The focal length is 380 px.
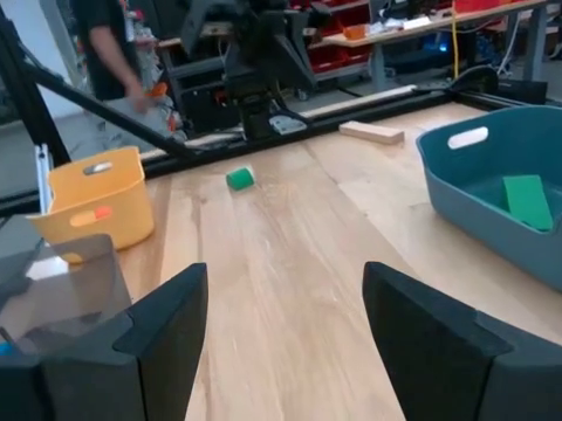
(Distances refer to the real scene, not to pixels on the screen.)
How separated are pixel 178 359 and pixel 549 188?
442mm

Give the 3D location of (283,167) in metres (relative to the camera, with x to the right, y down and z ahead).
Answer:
(0.003, -0.066, 0.594)

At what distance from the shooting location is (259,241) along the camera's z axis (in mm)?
419

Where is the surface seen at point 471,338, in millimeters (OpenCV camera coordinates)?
(32, 21, 66)

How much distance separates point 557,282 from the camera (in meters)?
0.280

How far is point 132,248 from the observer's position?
45.4 centimetres

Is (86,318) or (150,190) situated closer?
(86,318)

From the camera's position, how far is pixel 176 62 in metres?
3.381

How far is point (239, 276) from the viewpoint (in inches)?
14.55

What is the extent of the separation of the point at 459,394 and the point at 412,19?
289.2 centimetres

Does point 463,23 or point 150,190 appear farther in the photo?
point 463,23

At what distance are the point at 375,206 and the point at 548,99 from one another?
3.172 m

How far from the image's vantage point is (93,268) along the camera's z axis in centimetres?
33.4

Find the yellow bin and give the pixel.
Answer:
[95,199]

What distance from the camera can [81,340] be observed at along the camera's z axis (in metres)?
0.059

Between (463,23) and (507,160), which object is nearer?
(507,160)

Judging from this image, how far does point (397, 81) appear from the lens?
9.996ft

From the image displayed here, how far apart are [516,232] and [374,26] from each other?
8.579ft
